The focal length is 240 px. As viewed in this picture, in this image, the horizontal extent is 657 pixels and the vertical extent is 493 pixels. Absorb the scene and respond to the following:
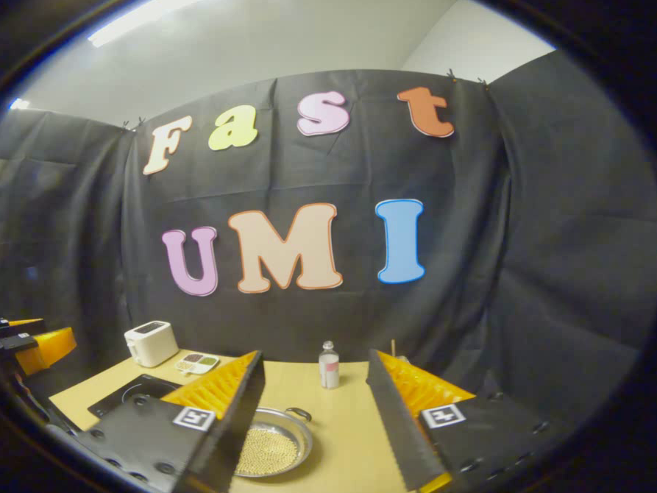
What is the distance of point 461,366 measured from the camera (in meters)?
0.723

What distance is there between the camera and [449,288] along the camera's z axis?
69.5 centimetres

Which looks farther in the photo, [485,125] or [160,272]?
[160,272]

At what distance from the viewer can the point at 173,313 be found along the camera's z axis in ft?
2.588

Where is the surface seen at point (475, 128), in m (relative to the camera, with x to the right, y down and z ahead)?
(0.549, -0.499, 0.643)

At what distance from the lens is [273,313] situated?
0.779 metres

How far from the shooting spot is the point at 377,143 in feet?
2.266

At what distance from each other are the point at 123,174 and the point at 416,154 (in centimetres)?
120.7

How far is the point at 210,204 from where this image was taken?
75.7cm

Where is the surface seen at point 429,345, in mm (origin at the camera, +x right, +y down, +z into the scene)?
(368, 396, 725)

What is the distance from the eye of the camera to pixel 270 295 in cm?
77.3

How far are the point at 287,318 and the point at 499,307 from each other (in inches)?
29.87

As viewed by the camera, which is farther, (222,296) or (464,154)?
(222,296)

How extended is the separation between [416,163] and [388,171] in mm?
101

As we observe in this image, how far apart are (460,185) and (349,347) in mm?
737

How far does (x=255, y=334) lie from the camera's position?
0.791 meters

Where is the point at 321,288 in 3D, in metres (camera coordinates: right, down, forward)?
(-0.023, 0.153, 0.754)

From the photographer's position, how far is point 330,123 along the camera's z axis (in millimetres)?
709

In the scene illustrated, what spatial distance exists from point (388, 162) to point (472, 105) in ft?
1.660

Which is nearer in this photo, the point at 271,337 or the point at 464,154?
the point at 464,154

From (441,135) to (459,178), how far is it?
7.19 inches
